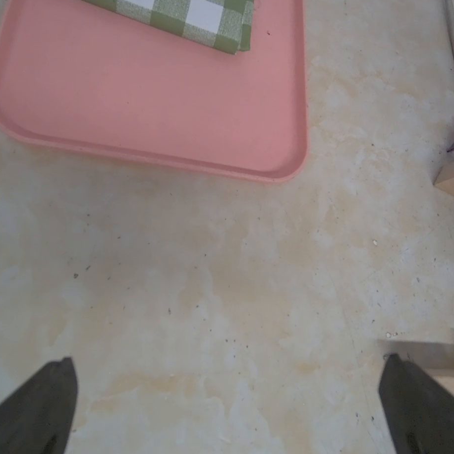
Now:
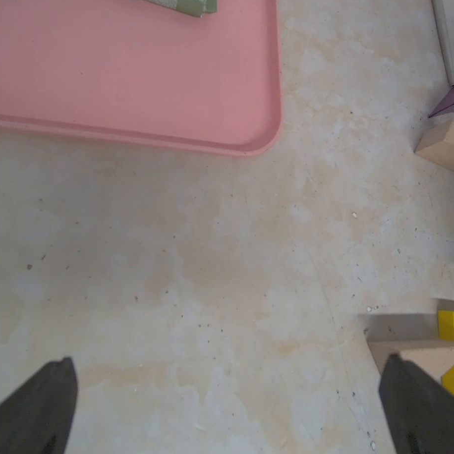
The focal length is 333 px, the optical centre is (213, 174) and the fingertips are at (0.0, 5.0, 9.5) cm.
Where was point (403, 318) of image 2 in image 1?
[422, 346]
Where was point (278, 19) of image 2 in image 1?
[305, 56]
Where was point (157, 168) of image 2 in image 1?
[192, 190]
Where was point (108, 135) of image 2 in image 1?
[150, 158]
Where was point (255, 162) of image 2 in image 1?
[282, 188]
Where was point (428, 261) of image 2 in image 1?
[447, 292]
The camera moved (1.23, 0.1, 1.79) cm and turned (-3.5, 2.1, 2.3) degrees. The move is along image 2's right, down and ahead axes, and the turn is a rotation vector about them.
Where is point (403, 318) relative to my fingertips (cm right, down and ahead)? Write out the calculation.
In image 1: (422, 346)
Lens distortion: small
Without the rotation = (422, 346) rotated by (3.5, -2.1, -2.3) degrees = (406, 310)
Shift in y = 310 - 318 = -8 px, too small to triangulate
Estimated depth: about 24.3 cm
Right of the camera: about 13.8 cm
Down from the camera: about 9.9 cm
From the fingertips = (right, down, depth) - fingertips = (13.8, 9.9, 24.3) - (0.0, 5.0, 9.5) = (13.8, 4.9, 14.8) cm
Would closing now pinch that exact spot? no
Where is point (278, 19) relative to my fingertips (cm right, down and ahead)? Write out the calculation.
In image 1: (305, 56)
Lens distortion: small
Without the rotation = (305, 56) rotated by (3.5, -2.1, -2.3) degrees = (289, 30)
Shift in x = 289 - 278 = 11 px
Pixels from centre = 289 - 213 = 76 px
Depth = (focal length * move right - pixels from centre * move ahead) / shift = (333 * 1.23 - 76 * 1.79) / 11 = (409.59 - 136.04) / 11 = 273.55 / 11 = 24.9 cm
Right of the camera: about 4.8 cm
Down from the camera: about -10.9 cm
From the fingertips = (right, down, depth) - fingertips = (4.8, -10.9, 24.9) - (0.0, 5.0, 9.5) = (4.8, -15.9, 15.4) cm
Would closing now pinch that exact spot? no
